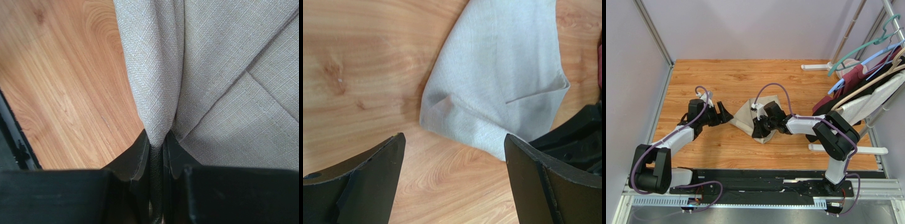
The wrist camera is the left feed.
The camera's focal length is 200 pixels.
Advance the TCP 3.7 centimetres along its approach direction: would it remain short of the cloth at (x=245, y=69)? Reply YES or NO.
NO

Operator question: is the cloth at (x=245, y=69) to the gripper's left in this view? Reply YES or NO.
NO

